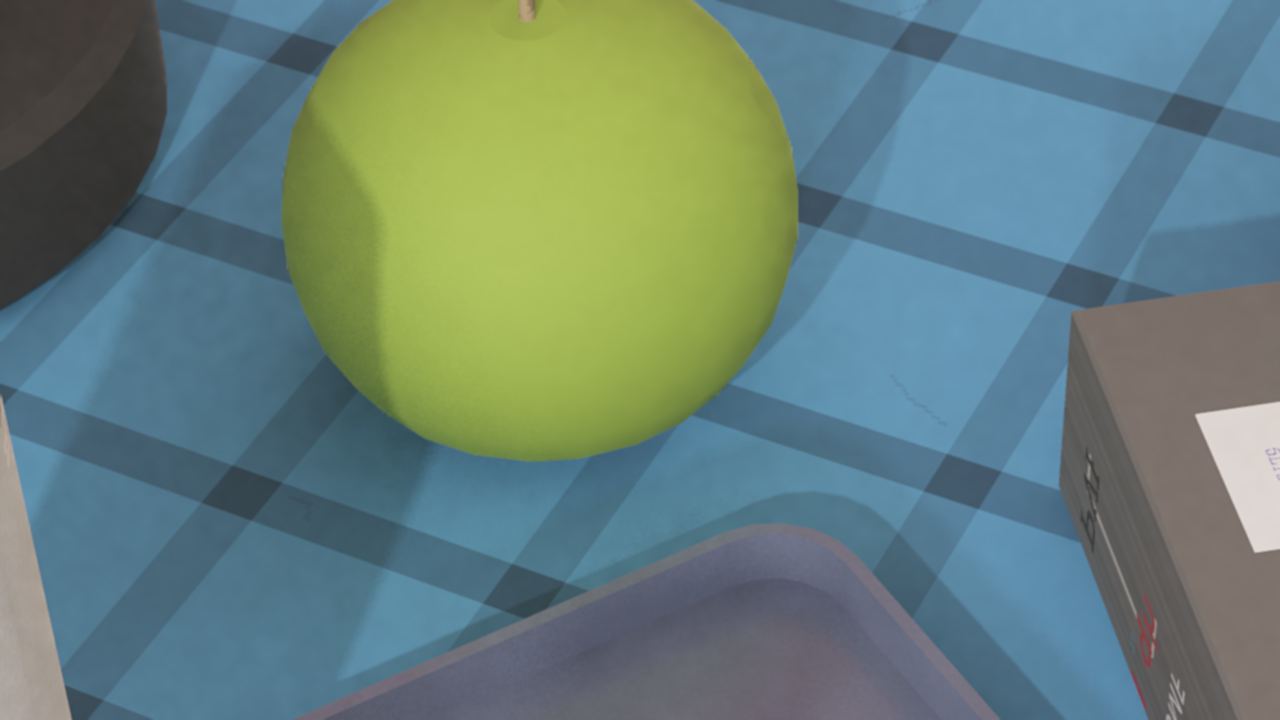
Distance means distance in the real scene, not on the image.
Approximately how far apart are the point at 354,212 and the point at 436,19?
0.033m

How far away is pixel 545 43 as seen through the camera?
20.03 inches

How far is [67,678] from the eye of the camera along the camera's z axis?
1.702ft

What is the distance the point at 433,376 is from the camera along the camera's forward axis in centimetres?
51.2

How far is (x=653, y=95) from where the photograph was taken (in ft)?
1.664

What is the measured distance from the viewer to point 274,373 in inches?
22.37

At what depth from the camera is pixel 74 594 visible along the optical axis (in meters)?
0.532

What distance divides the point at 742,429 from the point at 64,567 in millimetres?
111

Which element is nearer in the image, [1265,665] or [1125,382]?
[1265,665]

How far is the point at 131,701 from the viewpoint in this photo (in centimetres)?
51.5

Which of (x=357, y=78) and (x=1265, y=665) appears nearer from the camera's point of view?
(x=1265, y=665)

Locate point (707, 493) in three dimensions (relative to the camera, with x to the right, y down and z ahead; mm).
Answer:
(11, 21, 544)

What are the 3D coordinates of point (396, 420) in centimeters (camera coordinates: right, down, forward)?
(-3.9, 1.0, 53.7)

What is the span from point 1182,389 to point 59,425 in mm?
186

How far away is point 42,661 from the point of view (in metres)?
0.393

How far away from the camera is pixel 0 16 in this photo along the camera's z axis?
586 mm

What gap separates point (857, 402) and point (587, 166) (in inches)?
3.19

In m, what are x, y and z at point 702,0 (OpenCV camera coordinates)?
(0.012, -0.068, 0.641)

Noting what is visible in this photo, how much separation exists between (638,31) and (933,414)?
87mm

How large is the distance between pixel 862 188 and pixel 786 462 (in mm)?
70
